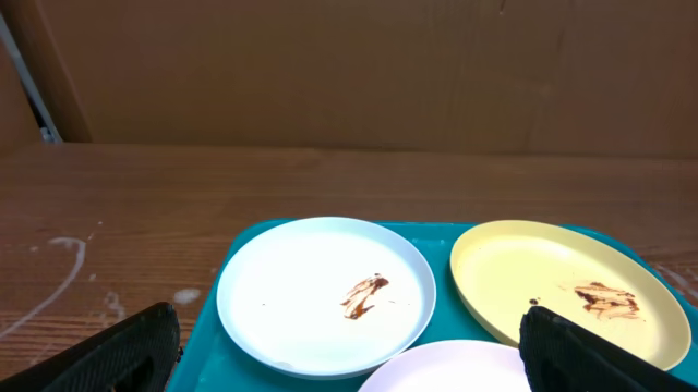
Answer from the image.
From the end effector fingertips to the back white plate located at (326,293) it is 23.2cm.
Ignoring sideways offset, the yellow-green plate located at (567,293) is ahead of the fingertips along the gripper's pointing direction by 18.5cm.
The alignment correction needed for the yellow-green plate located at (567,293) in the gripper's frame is 20.4cm to the right and 15.3cm down.
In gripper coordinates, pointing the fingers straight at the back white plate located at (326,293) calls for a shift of 2.0cm to the left and 14.7cm down.
